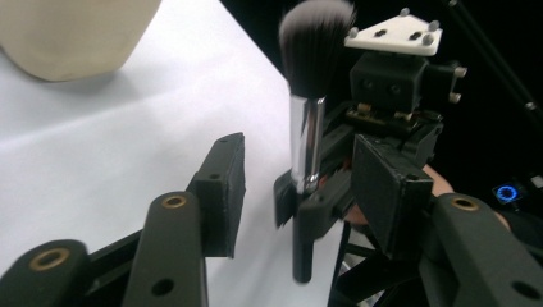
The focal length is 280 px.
**Question:** What is the real-world size of the brush handle at (306, 108) at its longest?
a: 230 millimeters b: 76 millimeters c: 44 millimeters d: 132 millimeters
**Answer:** c

**Question:** the brush handle at (306, 108) how wide
a: 25 millimeters b: 49 millimeters c: 13 millimeters
**Answer:** c

